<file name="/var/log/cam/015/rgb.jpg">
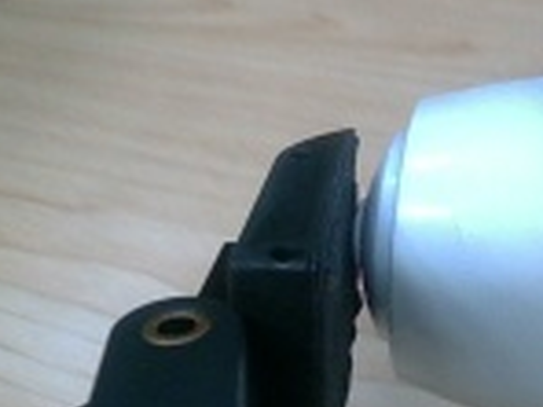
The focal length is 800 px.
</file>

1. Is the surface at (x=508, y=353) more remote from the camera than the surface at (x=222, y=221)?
No.
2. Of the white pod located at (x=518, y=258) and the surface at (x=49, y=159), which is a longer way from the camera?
surface at (x=49, y=159)
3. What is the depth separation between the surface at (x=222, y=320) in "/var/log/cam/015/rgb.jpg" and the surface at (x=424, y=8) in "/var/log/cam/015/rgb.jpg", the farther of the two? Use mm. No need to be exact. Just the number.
197
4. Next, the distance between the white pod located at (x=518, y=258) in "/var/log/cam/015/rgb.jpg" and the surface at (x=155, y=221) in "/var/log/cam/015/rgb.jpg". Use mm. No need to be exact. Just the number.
150
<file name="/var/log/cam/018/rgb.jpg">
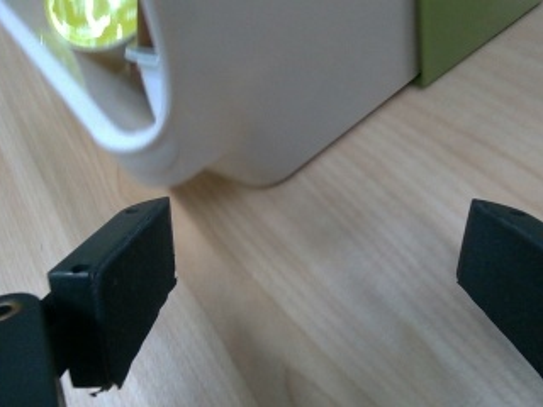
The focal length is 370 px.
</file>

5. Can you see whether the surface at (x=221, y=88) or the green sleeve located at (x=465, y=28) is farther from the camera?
green sleeve located at (x=465, y=28)
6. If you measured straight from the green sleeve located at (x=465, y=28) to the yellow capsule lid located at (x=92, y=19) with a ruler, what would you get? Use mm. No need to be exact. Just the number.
166
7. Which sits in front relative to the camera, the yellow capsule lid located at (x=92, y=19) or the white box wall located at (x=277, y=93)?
white box wall
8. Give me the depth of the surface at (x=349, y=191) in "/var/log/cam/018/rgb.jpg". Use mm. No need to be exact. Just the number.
152
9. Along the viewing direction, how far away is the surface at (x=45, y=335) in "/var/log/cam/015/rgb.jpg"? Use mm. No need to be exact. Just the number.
202
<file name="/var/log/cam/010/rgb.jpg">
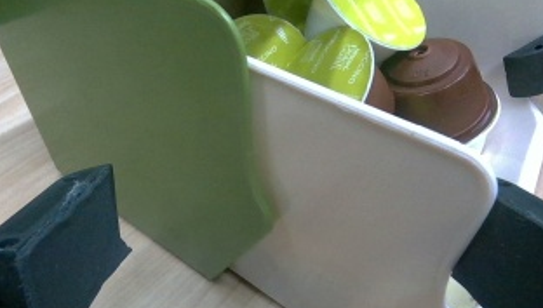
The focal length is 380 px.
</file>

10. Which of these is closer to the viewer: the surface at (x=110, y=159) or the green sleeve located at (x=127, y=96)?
green sleeve located at (x=127, y=96)
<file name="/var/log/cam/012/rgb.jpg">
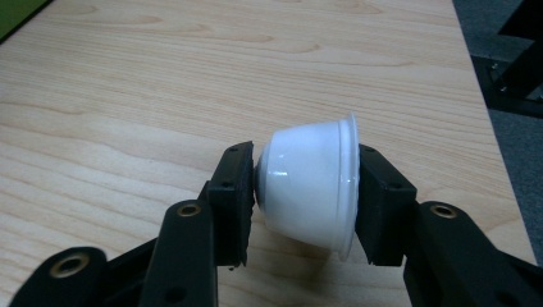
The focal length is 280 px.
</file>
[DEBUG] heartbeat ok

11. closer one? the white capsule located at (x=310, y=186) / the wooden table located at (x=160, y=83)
white capsule
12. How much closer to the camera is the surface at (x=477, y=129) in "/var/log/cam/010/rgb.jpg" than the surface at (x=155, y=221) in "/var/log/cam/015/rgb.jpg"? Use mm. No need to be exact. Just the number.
57
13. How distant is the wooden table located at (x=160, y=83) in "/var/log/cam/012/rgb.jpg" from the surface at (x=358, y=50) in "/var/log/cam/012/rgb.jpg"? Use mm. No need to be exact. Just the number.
133
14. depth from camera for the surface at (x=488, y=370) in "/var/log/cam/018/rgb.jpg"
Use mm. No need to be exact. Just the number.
110
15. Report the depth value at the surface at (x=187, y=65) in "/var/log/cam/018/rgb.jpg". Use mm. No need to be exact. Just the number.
85
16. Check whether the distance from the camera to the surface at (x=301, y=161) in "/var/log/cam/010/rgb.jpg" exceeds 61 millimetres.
Yes.
